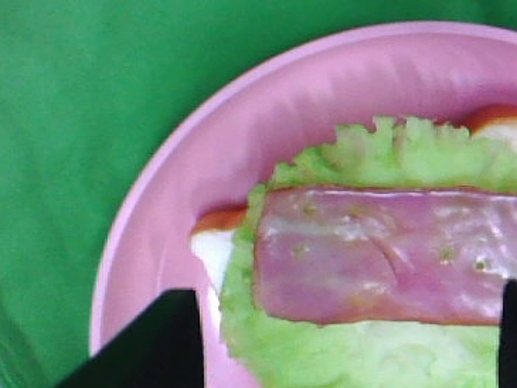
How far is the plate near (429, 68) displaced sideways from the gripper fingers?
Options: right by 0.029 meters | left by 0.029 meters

right by 0.029 meters

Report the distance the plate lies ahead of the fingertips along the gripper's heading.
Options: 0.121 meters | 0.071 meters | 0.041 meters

0.121 meters

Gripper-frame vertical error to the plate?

up by 0.016 meters

